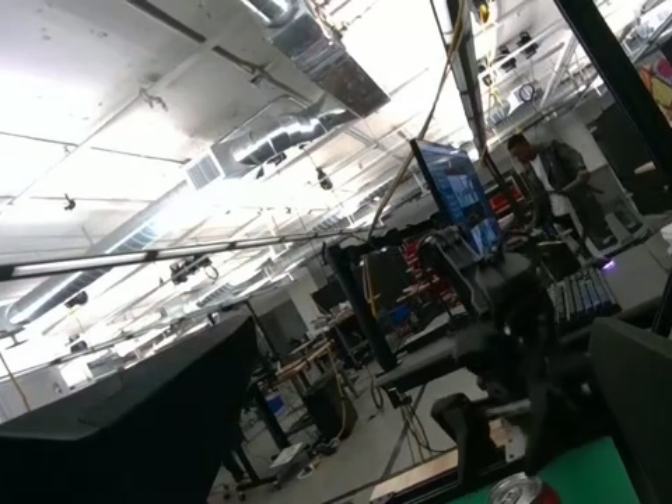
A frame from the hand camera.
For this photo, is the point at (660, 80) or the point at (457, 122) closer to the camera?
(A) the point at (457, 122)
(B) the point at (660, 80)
(B) the point at (660, 80)
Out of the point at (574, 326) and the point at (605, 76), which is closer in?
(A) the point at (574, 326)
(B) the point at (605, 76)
(B) the point at (605, 76)
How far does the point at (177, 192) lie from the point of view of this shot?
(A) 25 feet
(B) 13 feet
(B) 13 feet
